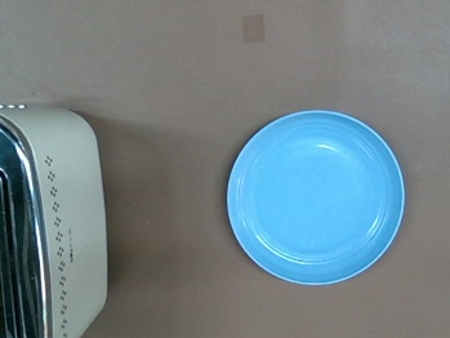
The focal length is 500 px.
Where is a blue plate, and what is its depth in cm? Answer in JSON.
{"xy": [315, 198], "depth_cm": 57.5}
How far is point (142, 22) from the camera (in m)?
0.549
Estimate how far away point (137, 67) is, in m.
0.555
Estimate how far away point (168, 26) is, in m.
0.550
